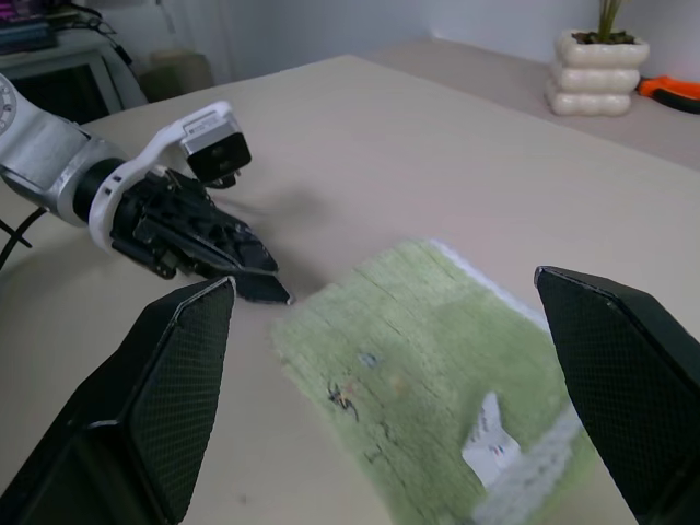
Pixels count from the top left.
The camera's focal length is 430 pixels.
The point at 346,432 has a depth from the camera of 21.9 centimeters.
The camera's distance to the point at 586,427 comes out to 8.1 centimeters.
The depth of the point at 596,398 is 7.8 centimeters.
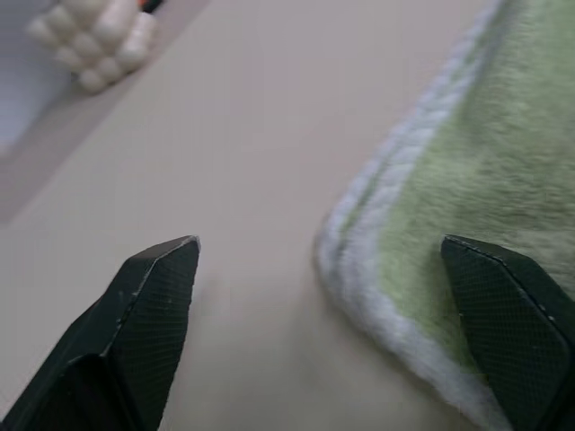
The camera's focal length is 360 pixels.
The point at 321,324 has a depth from the camera of 11.3 centimeters.
The camera's distance to the point at 507,189 comes out to 10.0 centimeters.
The depth of the point at 175,256 is 8.6 centimeters.
